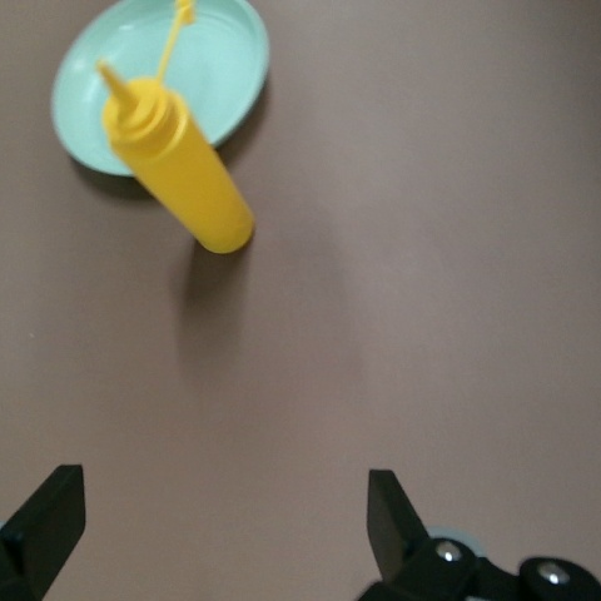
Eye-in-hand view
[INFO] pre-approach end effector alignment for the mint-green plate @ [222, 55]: 0.9 inches left; 9.7 inches up
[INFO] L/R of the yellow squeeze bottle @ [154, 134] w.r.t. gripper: left
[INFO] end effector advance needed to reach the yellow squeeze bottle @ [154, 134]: 3.7 inches
